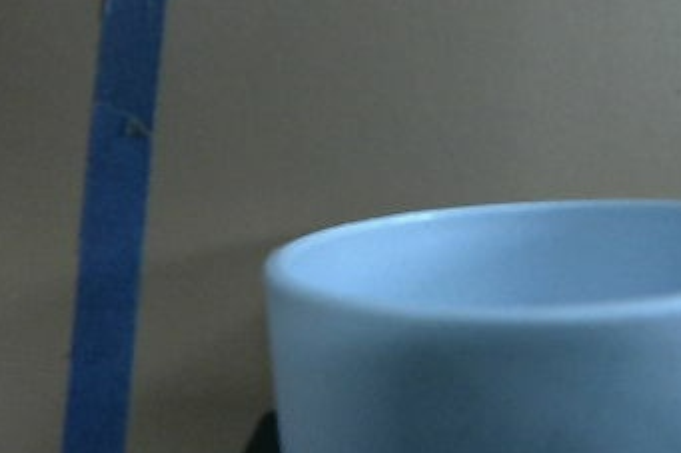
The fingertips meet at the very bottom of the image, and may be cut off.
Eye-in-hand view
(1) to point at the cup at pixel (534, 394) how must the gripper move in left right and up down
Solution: Left 0.4 cm, then up 3.0 cm
